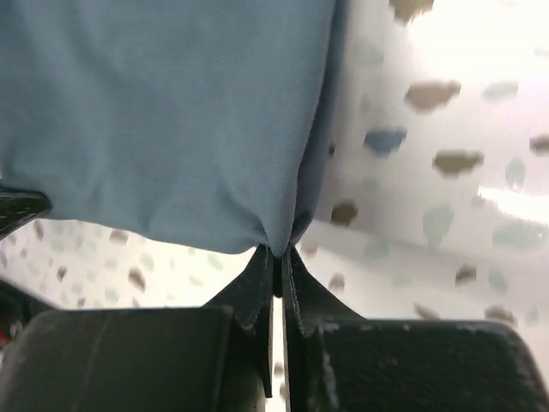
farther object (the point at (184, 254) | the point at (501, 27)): point at (184, 254)
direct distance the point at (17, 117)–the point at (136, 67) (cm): 9.5
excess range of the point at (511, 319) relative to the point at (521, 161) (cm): 2.1
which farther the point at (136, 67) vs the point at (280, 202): point at (136, 67)
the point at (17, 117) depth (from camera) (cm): 21.4
